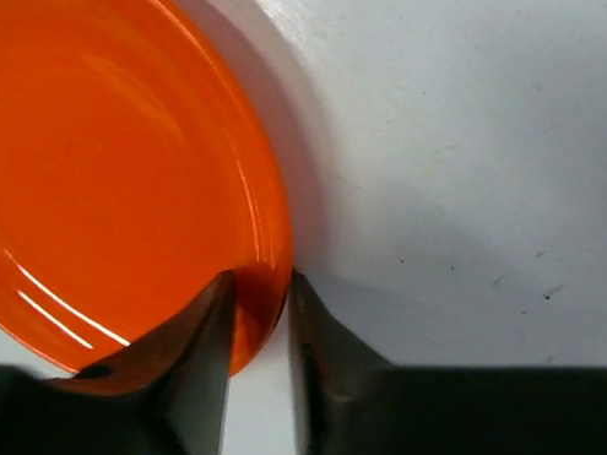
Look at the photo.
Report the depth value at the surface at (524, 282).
The surface at (524, 282) sits about 0.126m away.
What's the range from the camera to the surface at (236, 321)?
0.153m.
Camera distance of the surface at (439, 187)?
It's roughly 0.121m from the lens.
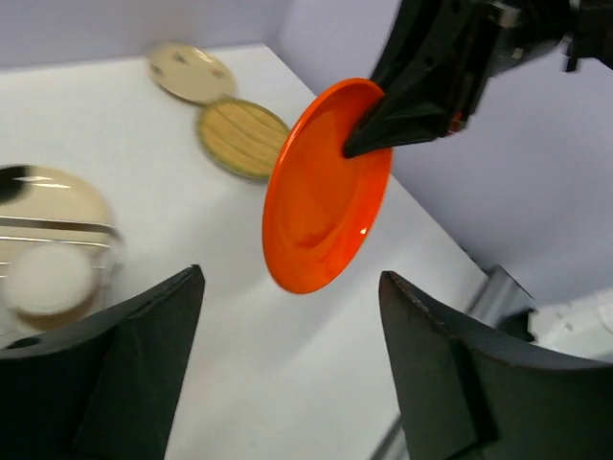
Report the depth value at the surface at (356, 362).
The surface at (356, 362) sits about 0.506m away.
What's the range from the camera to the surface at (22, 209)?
0.423m.
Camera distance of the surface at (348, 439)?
It's roughly 0.445m from the lens.
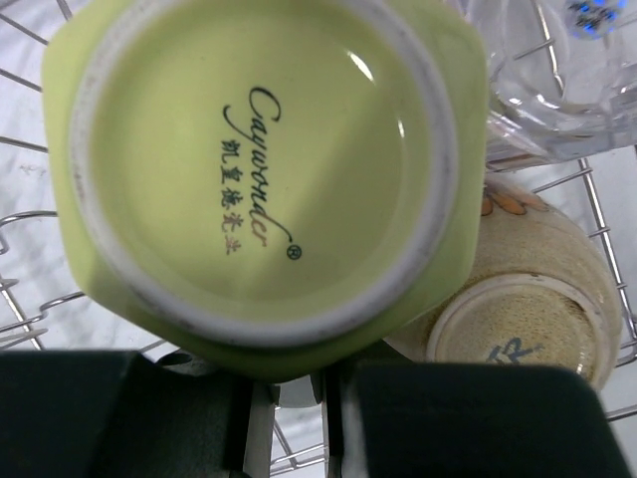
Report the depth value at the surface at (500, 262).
The surface at (500, 262) sits about 0.128m away.
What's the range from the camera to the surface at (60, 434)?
0.030m.
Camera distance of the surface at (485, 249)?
It's roughly 0.131m from the lens.
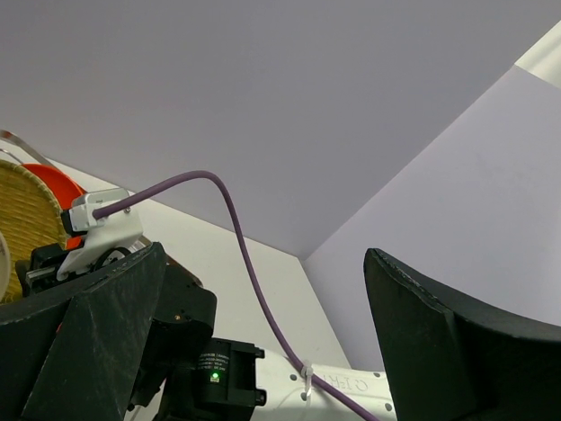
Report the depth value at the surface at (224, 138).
The surface at (224, 138) sits about 0.833m away.
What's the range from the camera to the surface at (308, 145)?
0.933m.
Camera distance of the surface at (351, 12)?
It's roughly 0.735m from the lens.
